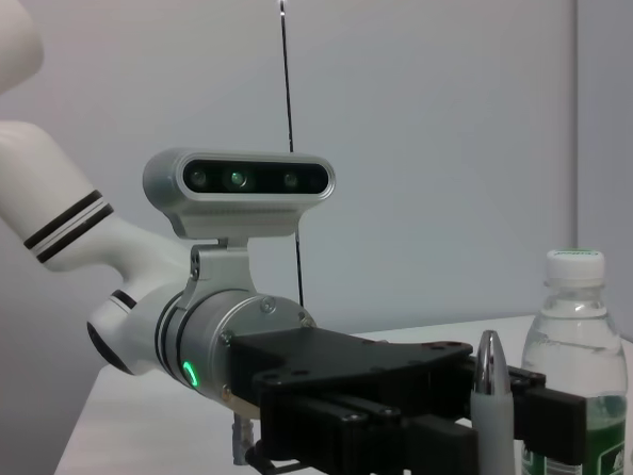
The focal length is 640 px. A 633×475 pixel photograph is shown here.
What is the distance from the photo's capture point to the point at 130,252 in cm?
42.6

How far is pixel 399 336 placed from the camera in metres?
0.79

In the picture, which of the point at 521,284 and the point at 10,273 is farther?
the point at 521,284

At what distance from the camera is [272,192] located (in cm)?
30.1

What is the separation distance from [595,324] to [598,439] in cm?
6.4

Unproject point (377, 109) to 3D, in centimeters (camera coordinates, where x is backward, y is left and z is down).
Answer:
(-79.0, -7.5, -15.7)

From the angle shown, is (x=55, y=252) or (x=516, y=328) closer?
(x=55, y=252)

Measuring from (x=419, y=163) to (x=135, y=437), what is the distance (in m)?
0.46

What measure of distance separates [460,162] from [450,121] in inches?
2.06

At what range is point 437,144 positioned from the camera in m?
0.80

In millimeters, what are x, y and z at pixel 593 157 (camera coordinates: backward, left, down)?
(-780, -334, -97)

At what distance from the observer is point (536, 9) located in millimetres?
781

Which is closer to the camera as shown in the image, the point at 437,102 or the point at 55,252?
the point at 55,252

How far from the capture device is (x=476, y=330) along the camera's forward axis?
2.603 ft

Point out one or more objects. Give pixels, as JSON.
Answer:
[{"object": "pen", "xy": [491, 414]}]

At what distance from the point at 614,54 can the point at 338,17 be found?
0.32 metres

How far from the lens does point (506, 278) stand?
840 millimetres

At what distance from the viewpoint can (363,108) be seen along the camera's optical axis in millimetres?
788
